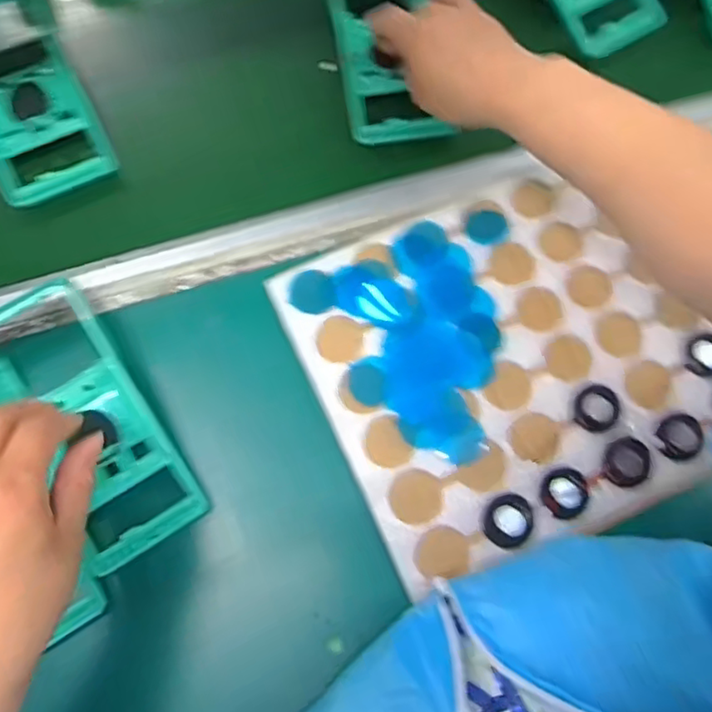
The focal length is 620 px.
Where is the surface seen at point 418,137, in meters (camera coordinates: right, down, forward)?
(0.049, -0.170, 0.485)

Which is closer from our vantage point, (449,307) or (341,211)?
(449,307)

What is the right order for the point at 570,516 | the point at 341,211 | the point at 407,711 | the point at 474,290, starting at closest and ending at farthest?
1. the point at 407,711
2. the point at 570,516
3. the point at 474,290
4. the point at 341,211

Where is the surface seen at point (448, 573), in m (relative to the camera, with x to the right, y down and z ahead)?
(0.063, 0.147, 0.422)

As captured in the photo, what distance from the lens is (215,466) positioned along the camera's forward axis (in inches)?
17.50

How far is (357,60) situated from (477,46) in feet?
0.457

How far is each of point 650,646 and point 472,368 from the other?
8.33 inches

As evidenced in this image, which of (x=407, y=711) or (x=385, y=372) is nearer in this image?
(x=407, y=711)

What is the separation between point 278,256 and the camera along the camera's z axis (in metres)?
0.472

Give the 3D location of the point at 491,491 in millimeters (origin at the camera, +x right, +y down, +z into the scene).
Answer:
(89, 88, 407)

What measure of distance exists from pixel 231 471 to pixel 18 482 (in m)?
0.196

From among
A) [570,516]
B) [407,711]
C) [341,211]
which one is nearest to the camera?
[407,711]

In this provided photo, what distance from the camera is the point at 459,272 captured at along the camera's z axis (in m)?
0.448

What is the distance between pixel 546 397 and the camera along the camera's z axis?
1.396ft

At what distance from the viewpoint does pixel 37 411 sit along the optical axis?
0.980 ft

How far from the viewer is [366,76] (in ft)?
1.658

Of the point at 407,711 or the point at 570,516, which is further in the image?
the point at 570,516

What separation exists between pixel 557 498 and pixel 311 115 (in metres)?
0.350

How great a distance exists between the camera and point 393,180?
0.510 metres

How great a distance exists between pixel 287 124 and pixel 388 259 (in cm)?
16.0

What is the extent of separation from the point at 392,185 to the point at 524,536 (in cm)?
28.7

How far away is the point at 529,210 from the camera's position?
469 mm

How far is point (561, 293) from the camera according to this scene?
1.468ft
